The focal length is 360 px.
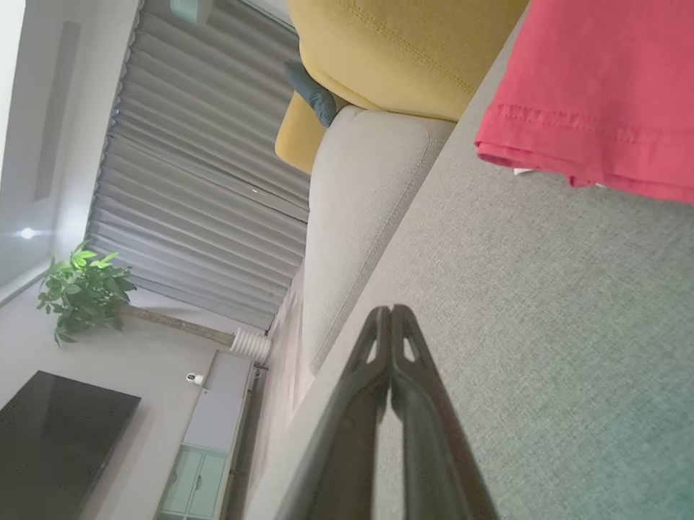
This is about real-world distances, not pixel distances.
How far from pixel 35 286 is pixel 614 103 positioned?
174.99 inches

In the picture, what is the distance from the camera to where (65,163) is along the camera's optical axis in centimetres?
357.8

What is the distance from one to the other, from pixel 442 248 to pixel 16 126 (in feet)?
12.37

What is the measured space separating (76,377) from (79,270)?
0.86 m

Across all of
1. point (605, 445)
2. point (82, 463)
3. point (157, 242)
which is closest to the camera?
point (605, 445)

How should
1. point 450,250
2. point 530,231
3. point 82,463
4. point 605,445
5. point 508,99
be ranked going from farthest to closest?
point 82,463, point 450,250, point 530,231, point 508,99, point 605,445

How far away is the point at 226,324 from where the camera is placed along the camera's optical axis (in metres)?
4.10

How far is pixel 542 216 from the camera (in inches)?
7.22

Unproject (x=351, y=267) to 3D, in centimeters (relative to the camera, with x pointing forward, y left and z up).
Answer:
(66.1, -0.9, -1.5)

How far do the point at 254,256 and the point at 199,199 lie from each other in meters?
0.77

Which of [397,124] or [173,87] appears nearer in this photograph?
[397,124]

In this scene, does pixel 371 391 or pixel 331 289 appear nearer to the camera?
pixel 371 391

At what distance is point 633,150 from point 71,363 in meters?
3.65

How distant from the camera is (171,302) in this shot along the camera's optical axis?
13.352ft

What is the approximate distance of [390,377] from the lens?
78 mm

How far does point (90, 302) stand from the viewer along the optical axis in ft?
10.24

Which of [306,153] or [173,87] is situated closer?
[306,153]

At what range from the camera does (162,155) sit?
11.895ft

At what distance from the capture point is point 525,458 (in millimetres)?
139

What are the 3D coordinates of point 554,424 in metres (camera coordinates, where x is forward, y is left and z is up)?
(0.133, -0.085, -0.067)

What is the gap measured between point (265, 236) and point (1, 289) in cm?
229.8

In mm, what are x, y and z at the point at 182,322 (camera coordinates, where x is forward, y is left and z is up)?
(3600, 1582, -614)

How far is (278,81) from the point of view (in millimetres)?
3451
